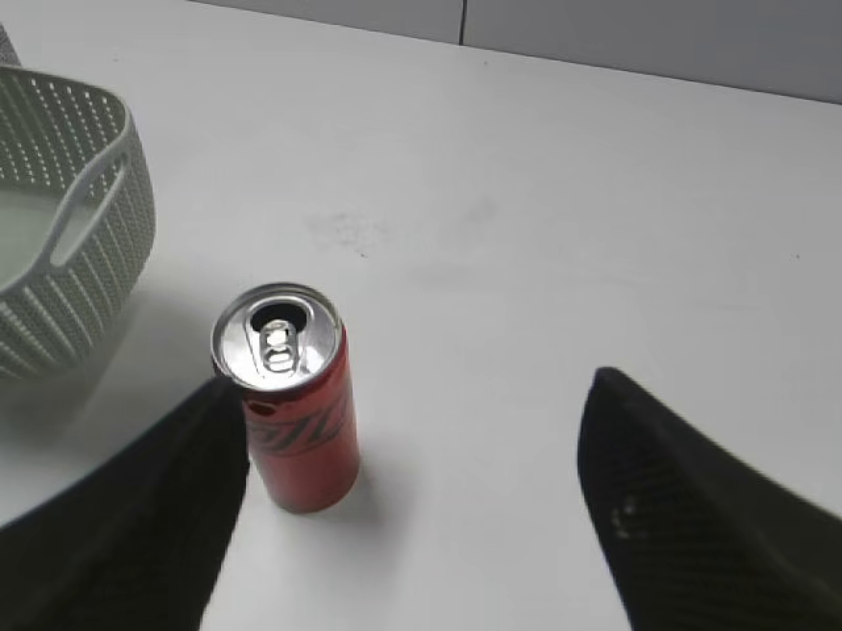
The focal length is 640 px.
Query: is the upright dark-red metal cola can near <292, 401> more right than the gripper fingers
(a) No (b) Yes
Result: a
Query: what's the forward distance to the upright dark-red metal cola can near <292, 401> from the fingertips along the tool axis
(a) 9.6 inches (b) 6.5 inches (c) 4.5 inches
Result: c
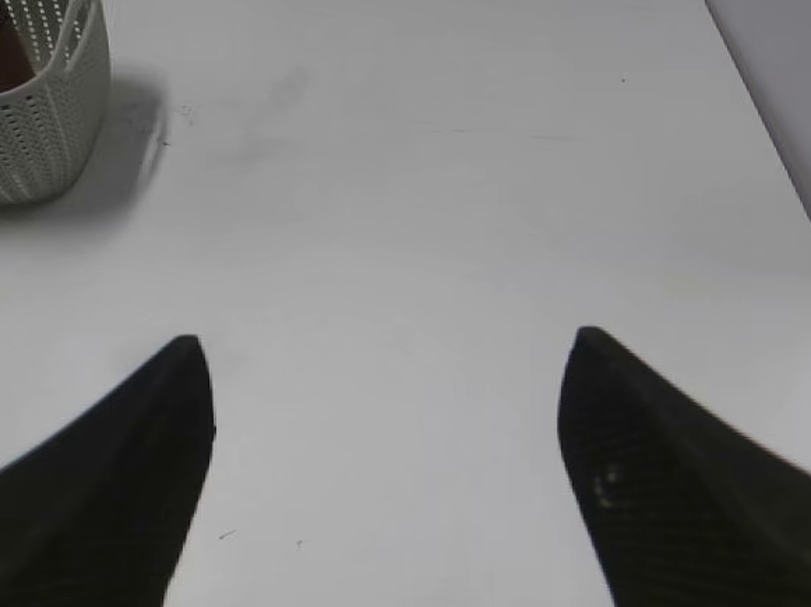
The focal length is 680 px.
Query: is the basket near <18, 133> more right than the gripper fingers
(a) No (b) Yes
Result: a
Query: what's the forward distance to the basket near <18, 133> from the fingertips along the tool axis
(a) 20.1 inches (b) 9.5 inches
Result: b
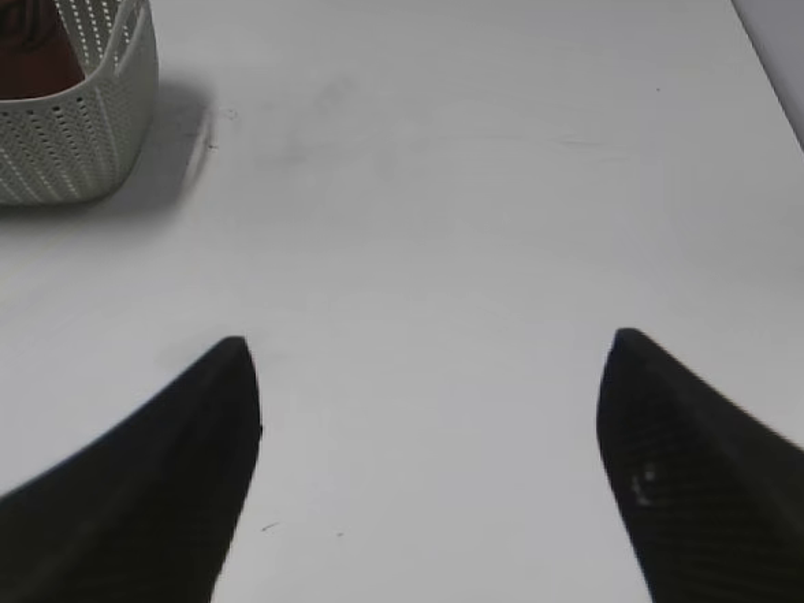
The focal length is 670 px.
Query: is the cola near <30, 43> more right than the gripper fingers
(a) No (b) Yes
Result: a
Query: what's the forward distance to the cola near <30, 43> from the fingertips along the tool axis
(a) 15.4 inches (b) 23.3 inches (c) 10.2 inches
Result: c
